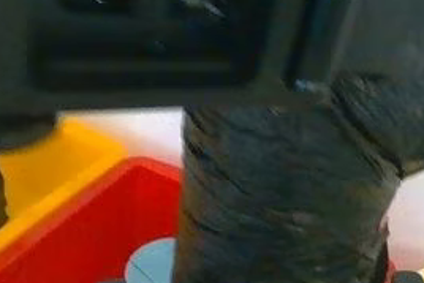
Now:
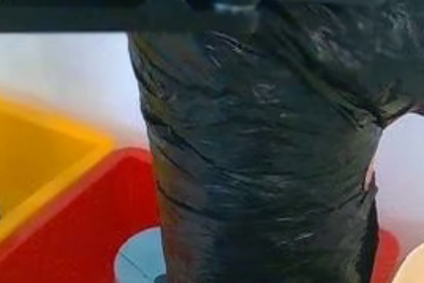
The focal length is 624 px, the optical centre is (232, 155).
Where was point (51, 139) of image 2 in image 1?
[63, 143]
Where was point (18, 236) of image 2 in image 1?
[30, 237]
